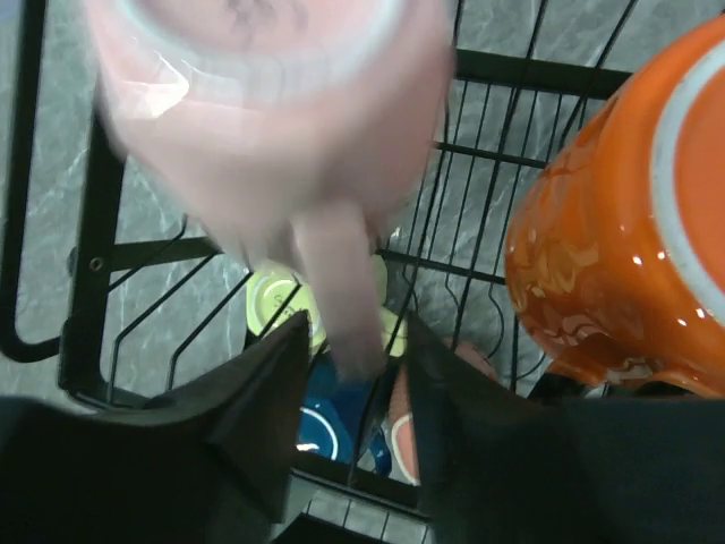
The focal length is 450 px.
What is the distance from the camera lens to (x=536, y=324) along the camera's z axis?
0.14 m

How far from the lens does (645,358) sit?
0.09 m

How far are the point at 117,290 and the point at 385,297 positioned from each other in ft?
0.95

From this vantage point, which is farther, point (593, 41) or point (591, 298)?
point (593, 41)

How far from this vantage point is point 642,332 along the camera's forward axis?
90mm

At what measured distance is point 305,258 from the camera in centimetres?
10.8

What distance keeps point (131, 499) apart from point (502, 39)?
0.40m

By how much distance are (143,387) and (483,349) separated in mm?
349

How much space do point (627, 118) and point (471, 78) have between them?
0.28m

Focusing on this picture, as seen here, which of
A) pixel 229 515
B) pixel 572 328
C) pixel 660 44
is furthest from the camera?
pixel 660 44

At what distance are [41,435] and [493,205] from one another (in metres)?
0.36

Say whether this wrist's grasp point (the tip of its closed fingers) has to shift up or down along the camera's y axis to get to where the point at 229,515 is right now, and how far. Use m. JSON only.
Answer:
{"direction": "down", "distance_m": 0.021}

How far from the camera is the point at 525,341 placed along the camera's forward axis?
1.198 ft

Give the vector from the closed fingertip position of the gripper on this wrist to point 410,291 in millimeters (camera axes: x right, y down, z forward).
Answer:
(37, 0, 216)

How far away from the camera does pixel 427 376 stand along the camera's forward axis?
9.2cm

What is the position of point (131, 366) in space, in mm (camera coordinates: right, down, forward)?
(-251, 102, 464)

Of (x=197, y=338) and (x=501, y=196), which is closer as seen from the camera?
(x=501, y=196)

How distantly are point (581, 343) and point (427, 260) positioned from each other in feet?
0.81

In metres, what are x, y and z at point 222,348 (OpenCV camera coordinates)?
(-0.147, 0.077, 0.437)

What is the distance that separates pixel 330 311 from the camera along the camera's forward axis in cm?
11.5

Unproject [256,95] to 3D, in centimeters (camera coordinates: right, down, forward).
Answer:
(-2.3, -3.5, 9.0)

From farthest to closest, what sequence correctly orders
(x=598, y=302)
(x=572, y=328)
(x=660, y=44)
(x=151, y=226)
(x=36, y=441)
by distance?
1. (x=151, y=226)
2. (x=660, y=44)
3. (x=572, y=328)
4. (x=598, y=302)
5. (x=36, y=441)

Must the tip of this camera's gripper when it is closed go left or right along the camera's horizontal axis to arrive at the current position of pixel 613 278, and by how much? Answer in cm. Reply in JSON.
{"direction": "right", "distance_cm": 5.6}

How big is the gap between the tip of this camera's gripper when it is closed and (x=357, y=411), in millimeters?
155

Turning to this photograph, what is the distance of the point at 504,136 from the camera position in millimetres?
346

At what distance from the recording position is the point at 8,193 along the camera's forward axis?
135mm

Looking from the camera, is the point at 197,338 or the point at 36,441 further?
the point at 197,338
